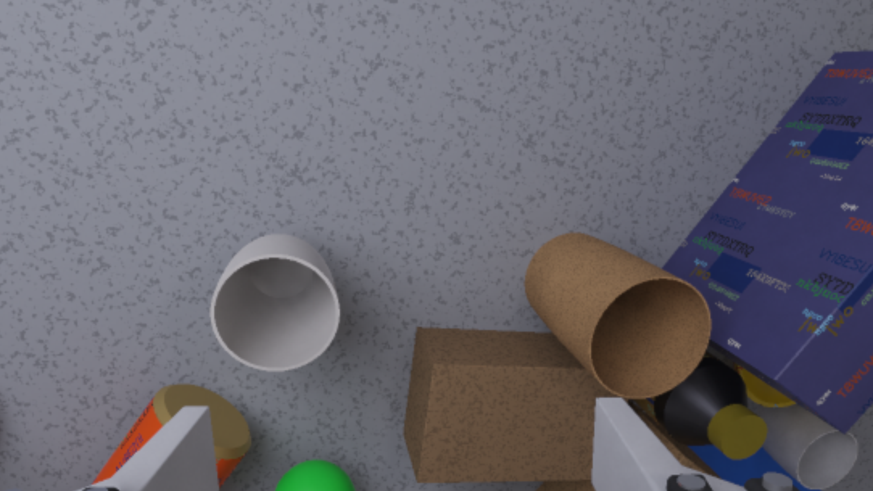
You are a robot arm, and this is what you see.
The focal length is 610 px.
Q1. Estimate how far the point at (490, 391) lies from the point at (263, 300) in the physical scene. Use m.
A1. ~0.15 metres

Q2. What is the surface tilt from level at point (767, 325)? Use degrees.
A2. ~90°

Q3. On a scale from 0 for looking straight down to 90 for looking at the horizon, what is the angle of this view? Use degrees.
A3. ~19°

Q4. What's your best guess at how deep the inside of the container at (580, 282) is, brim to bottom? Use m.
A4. ~0.10 metres

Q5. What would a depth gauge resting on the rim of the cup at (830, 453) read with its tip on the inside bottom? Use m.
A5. ~0.06 metres

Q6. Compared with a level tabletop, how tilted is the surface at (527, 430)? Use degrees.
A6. ~0°

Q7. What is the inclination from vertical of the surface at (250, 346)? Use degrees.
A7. ~1°

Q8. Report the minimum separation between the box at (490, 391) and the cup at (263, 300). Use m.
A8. ~0.07 metres

